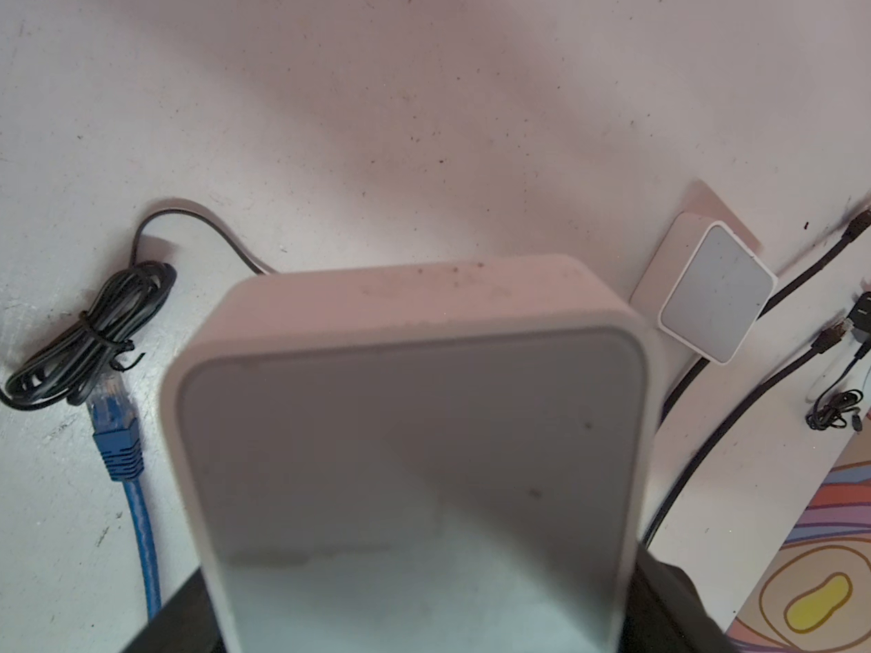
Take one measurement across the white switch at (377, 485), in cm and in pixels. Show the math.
Actual span ≈ 6.8 cm
Opposite edges: (178, 485), (645, 485)
Apparent span = 645 - 178 = 467 px
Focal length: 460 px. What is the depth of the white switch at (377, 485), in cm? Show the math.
Depth = focal length * actual span / apparent span = 460 * 6.8 / 467 = 6.7 cm
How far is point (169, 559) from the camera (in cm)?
22.1
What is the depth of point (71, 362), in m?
0.162
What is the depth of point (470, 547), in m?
0.072
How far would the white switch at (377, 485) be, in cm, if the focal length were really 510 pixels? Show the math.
Depth = focal length * actual span / apparent span = 510 * 6.8 / 467 = 7.4 cm
